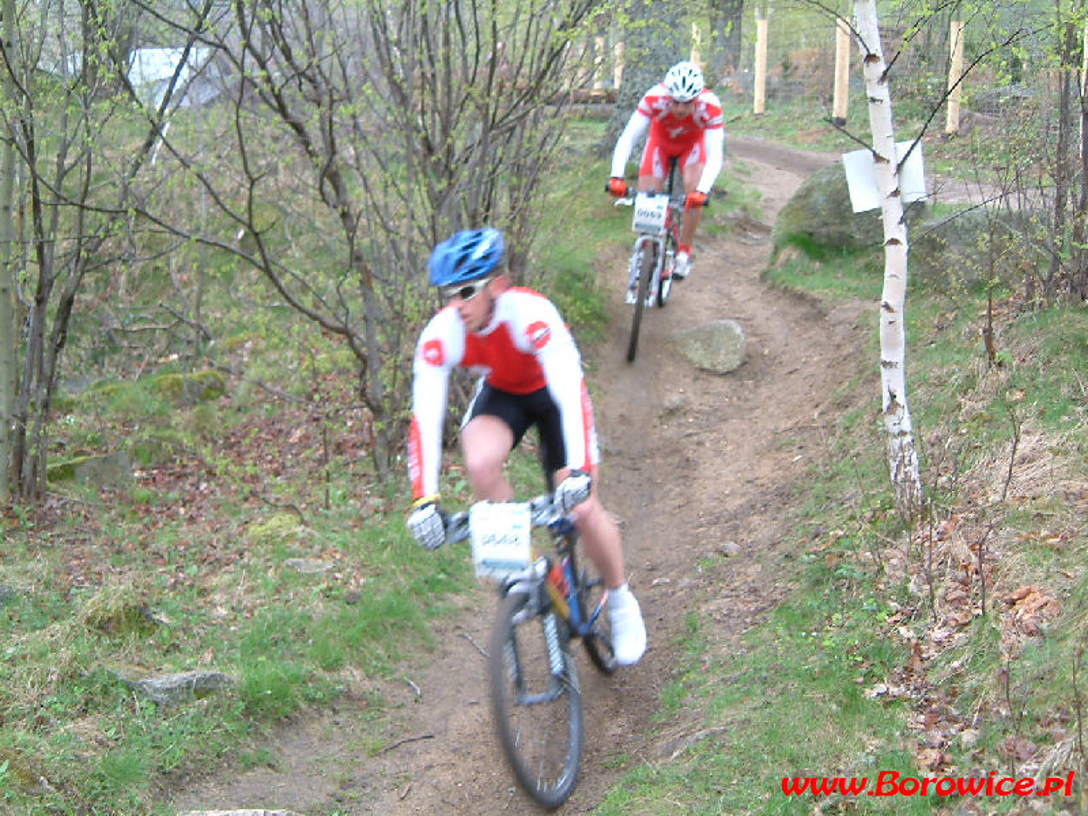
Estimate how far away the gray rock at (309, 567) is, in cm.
621.9
